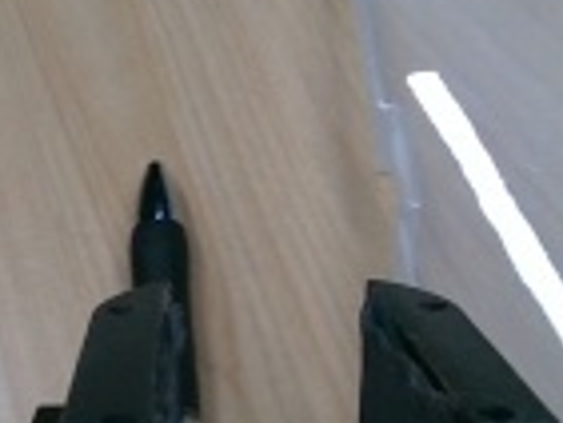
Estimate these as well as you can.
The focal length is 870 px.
between the black pen @ (157, 241) and point (185, 13) which is further from camera
Answer:
point (185, 13)
depth from camera for the bright thin strip @ (529, 265)
Answer:
16.6cm
Find out if point (445, 177) is farther than 40cm from the camera
(yes/no)
Answer:
no
Measure the straight-line distance from the bright thin strip @ (529, 265) to the black pen @ (157, 241).
Answer:
6.9cm
